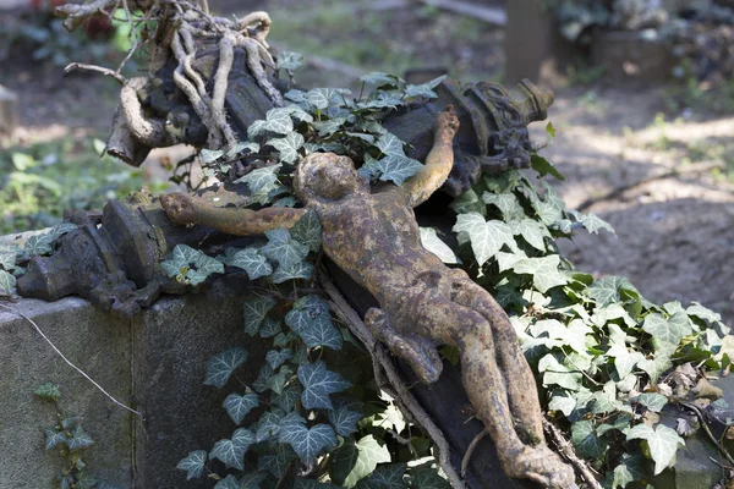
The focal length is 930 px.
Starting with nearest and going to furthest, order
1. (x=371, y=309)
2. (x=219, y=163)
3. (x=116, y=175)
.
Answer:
(x=371, y=309)
(x=219, y=163)
(x=116, y=175)

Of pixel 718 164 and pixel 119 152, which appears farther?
pixel 718 164

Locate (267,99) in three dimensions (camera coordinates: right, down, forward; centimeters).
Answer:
(-36, -52, 335)

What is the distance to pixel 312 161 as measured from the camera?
2.86m

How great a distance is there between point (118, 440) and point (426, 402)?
0.99 metres

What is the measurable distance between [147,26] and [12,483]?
1.75 meters

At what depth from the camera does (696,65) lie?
26.1ft

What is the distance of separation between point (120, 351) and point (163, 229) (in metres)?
0.39

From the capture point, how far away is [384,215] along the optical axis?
107 inches

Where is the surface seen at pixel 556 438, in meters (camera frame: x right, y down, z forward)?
(0.52, 0.53, 2.53)

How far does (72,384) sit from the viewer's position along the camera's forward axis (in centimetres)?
275

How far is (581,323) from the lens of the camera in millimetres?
2898

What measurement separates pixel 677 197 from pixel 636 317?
9.64 feet

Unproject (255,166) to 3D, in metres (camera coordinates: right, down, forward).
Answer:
(-0.37, -0.26, 3.07)

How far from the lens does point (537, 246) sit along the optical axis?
121 inches

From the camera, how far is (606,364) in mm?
2785

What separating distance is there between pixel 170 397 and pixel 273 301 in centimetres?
45

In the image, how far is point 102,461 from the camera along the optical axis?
2855mm

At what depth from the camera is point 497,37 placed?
10344mm

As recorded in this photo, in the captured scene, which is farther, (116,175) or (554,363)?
(116,175)

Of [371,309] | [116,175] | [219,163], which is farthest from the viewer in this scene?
[116,175]

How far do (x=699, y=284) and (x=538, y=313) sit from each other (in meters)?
2.00

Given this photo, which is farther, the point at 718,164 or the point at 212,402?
the point at 718,164
